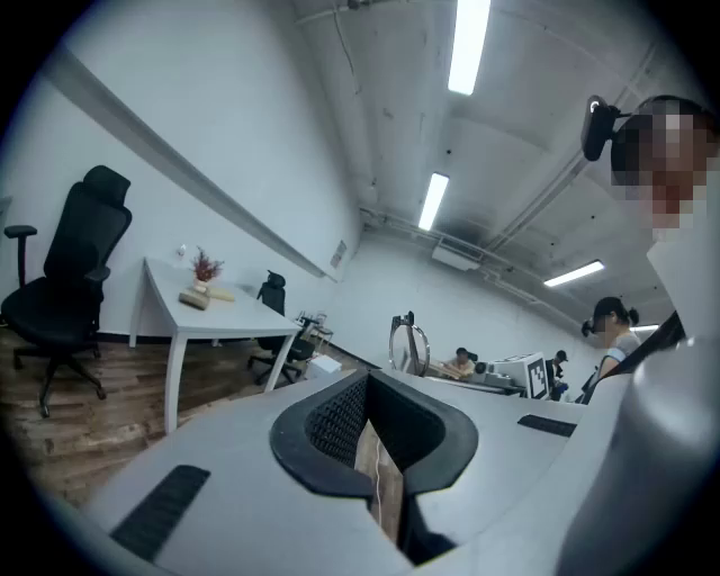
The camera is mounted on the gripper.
(1) Find a small plant and give the pixel.
Solution: (205, 267)
(2) The spot at (269, 280) or the spot at (403, 214), which one's closer?
Solution: spot at (269, 280)
